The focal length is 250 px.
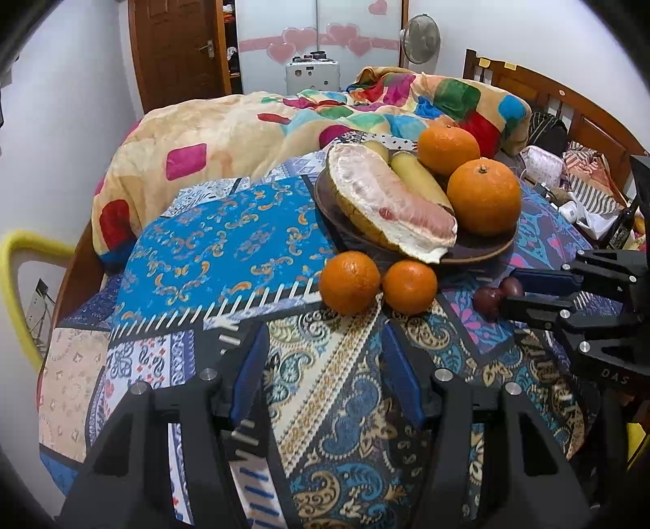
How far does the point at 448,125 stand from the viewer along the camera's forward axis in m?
0.52

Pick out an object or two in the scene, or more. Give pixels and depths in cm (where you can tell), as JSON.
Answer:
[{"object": "dark brown plate", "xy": [479, 253], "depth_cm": 15.3}, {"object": "patchwork cloth", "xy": [228, 244], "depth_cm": 19.6}, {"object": "colourful quilt", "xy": [284, 122]}]

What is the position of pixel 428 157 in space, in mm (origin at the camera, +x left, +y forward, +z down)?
(-93, 198, -94)

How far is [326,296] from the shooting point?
5.32 inches

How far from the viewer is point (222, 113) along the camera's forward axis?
1.904 ft

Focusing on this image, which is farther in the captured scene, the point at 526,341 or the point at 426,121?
the point at 426,121

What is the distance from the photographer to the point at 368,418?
0.10 m

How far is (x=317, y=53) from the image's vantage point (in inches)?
50.48

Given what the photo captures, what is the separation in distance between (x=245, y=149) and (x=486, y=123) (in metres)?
0.61

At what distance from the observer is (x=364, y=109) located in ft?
1.95

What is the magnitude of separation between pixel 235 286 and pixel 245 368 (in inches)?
3.65

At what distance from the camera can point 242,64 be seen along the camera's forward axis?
1341mm

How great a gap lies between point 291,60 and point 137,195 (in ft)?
5.65

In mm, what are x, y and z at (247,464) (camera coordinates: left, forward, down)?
(38, 87, 98)

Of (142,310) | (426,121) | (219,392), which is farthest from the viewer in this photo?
(426,121)

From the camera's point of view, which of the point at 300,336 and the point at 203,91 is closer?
the point at 300,336

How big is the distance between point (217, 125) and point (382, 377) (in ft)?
1.94

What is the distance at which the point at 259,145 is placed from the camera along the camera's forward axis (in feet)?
1.40
